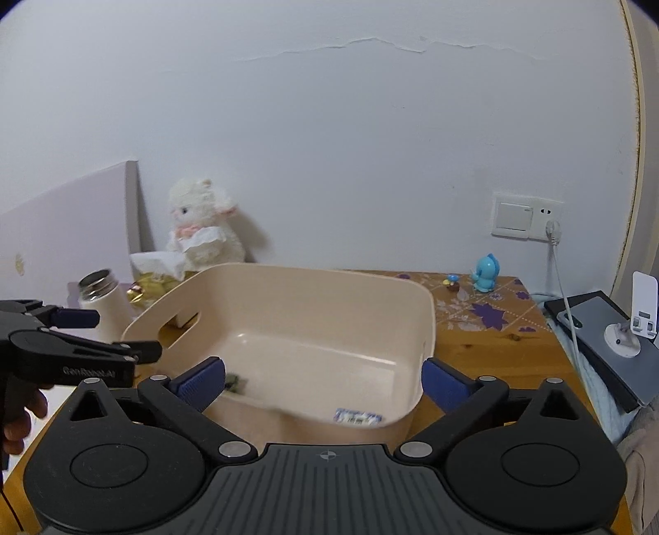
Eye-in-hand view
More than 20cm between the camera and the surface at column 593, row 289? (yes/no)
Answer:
yes
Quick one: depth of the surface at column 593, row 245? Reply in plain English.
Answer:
In this image, the depth of the surface at column 593, row 245 is roughly 49.5cm.
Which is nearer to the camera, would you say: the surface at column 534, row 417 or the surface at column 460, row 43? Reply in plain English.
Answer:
Depth-wise, of the surface at column 534, row 417 and the surface at column 460, row 43, the nearer is the surface at column 534, row 417.
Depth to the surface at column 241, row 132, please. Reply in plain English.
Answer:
The depth at the surface at column 241, row 132 is 51.4cm.
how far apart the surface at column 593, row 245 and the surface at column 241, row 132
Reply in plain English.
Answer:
The surface at column 593, row 245 and the surface at column 241, row 132 are 78.3cm apart.
